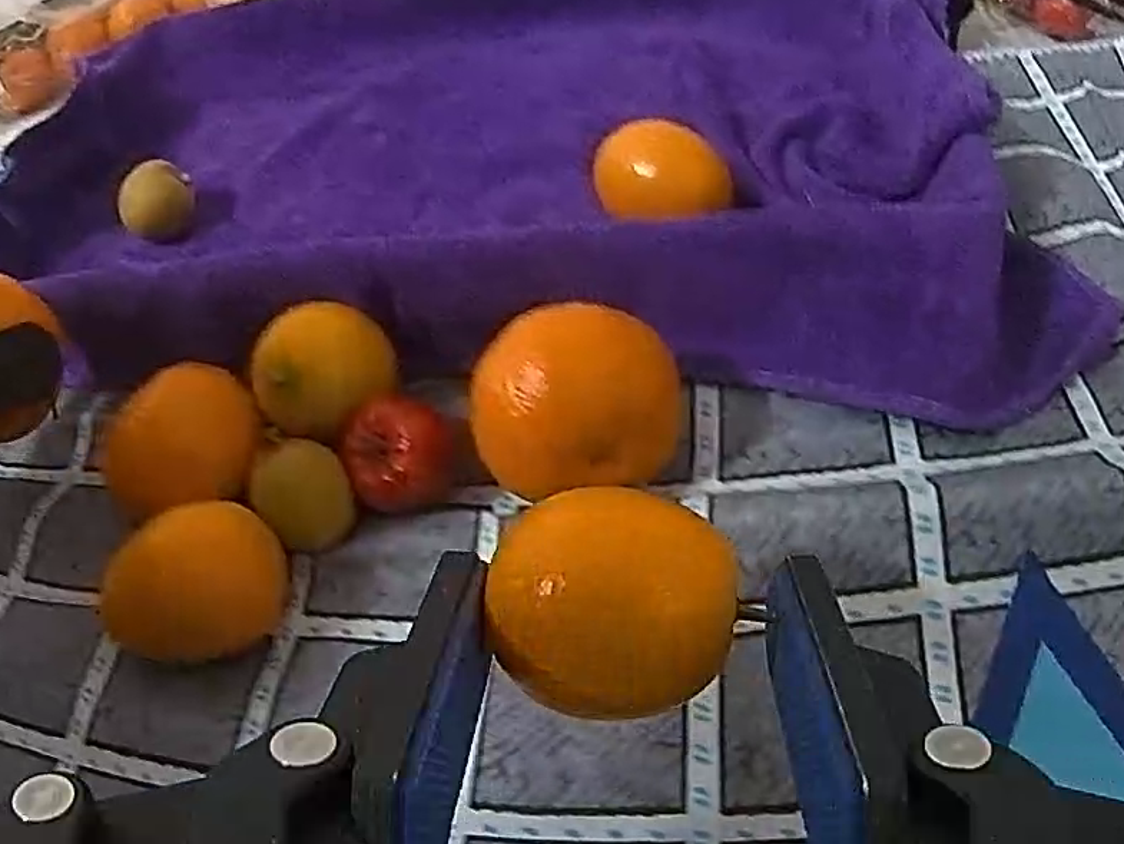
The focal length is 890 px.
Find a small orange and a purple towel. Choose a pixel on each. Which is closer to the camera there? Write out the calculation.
Small orange: at (577, 397), depth ≈ 16.1 cm
Purple towel: at (385, 145), depth ≈ 29.4 cm
Comparison: 16.1 < 29.4
Closer: small orange
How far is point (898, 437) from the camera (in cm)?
17.8
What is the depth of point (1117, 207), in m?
0.230
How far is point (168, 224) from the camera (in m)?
0.264
